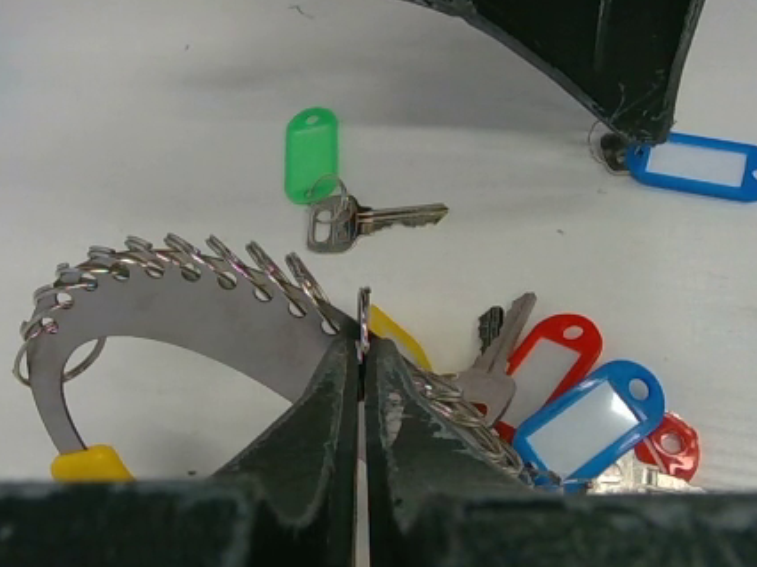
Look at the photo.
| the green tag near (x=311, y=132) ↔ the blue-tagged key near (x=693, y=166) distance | 6 in |
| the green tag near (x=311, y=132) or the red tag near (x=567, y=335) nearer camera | the red tag |
